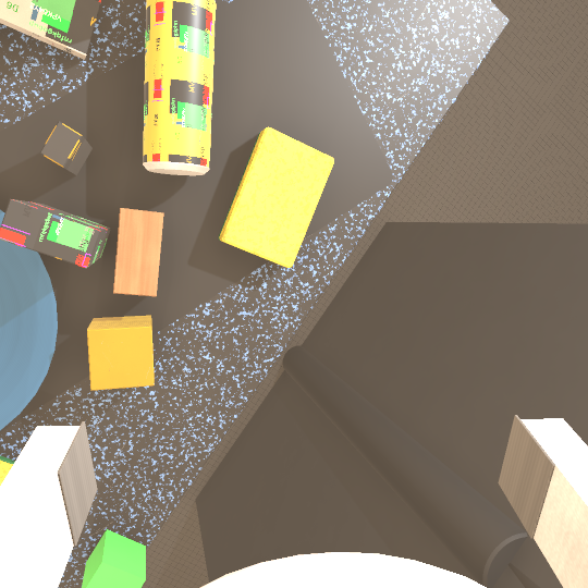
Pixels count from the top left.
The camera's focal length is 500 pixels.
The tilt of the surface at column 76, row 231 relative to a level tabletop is 1°.
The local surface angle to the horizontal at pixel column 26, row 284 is 25°.
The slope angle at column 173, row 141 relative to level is 9°.
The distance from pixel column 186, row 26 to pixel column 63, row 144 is 4.9 inches.
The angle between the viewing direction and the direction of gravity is 18°.
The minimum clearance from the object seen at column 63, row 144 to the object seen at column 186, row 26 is 1.6 inches.
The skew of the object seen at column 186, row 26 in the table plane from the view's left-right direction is 86°.
